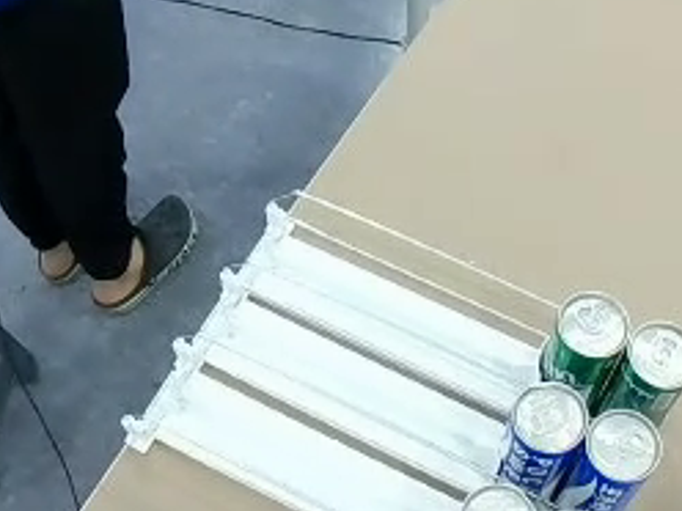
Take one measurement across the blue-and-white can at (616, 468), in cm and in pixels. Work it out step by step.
True span: about 4.8 cm
Edge pixels: (580, 451), (645, 482)
Apparent span = sqrt((645 - 580)^2 + (482 - 451)^2) = 72 px
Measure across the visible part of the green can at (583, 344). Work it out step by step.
True span: about 5.0 cm
Edge pixels: (553, 331), (619, 360)
Apparent span = sqrt((619 - 553)^2 + (360 - 331)^2) = 72 px
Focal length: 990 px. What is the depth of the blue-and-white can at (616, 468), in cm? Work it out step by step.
Distance from the camera = focal length * true span / apparent span = 990 * 4.8 / 72 = 66.0 cm
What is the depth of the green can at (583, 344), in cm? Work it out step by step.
Distance from the camera = focal length * true span / apparent span = 990 * 5.0 / 72 = 68.8 cm
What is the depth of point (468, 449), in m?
0.78
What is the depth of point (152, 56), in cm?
213.2
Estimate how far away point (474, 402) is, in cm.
79.9
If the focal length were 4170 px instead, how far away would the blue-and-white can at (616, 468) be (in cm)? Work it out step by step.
Distance from the camera = focal length * true span / apparent span = 4170 * 4.8 / 72 = 278.0 cm
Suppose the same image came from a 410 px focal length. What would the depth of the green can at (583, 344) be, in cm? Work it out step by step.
Distance from the camera = focal length * true span / apparent span = 410 * 5.0 / 72 = 28.5 cm
